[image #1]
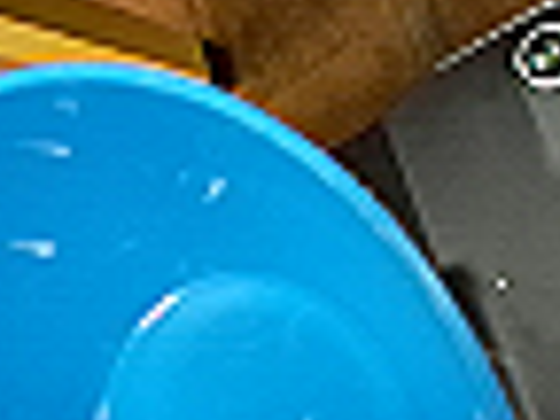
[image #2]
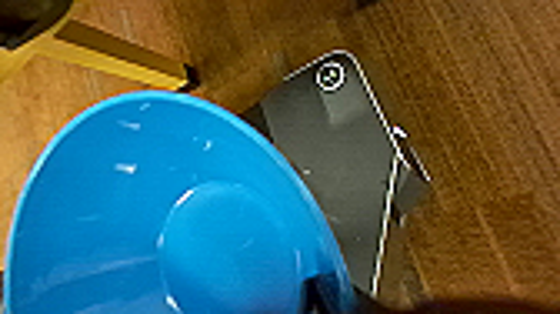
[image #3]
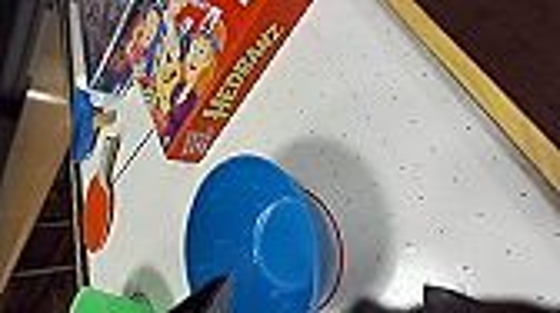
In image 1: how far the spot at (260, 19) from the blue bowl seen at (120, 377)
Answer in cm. Close to 100.0 centimetres.
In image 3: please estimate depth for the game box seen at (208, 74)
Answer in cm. Maybe 32.6 centimetres.
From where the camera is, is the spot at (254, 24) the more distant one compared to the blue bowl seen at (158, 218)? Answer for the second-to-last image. yes
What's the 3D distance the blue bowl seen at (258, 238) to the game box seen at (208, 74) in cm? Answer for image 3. My estimate is 18.2 centimetres.
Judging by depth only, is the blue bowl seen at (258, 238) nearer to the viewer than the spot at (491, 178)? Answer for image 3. no
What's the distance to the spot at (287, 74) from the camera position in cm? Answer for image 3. Roughly 30.8 centimetres.
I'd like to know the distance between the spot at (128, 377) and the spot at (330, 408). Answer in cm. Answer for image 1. About 6.2 centimetres apart.
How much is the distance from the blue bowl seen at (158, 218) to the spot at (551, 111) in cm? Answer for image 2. Somewhere around 82.3 centimetres.
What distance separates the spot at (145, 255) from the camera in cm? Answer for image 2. Approximately 18.9 centimetres.
